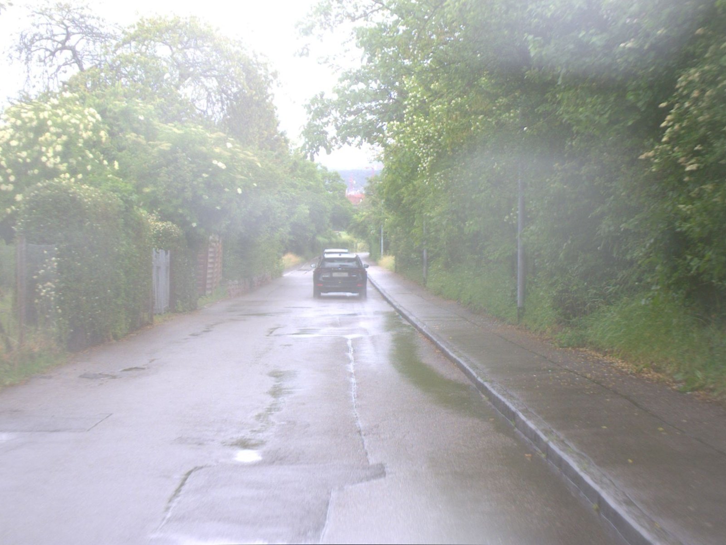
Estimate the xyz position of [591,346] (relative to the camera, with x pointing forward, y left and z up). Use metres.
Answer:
(20.25, -2.98, -0.95)

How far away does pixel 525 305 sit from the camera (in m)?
28.5

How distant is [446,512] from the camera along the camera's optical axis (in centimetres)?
877

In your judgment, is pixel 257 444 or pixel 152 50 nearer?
pixel 257 444

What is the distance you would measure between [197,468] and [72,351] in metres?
9.73

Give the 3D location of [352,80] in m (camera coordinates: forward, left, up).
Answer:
(35.28, 0.25, 4.33)

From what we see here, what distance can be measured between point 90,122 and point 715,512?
30.8 m

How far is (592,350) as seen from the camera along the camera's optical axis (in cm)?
1941

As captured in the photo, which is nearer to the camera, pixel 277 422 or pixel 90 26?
pixel 277 422

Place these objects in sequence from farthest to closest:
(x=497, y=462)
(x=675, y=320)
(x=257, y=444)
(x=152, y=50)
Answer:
(x=152, y=50), (x=675, y=320), (x=257, y=444), (x=497, y=462)

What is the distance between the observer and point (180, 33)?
52286mm

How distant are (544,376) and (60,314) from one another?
7.13m

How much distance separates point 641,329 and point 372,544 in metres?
8.86

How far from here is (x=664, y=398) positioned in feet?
43.6

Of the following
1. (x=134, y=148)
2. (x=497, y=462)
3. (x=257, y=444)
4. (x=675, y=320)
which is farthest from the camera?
(x=134, y=148)

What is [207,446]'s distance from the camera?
11.9 metres

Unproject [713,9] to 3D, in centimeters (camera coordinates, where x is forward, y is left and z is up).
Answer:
(1131, -254, 190)

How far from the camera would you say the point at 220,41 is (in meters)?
56.3

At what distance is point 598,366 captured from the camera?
16.9m

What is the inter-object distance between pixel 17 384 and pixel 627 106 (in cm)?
708

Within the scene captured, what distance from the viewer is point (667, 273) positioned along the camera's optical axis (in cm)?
1873

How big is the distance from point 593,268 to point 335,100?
12637 millimetres

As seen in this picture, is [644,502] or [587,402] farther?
[587,402]
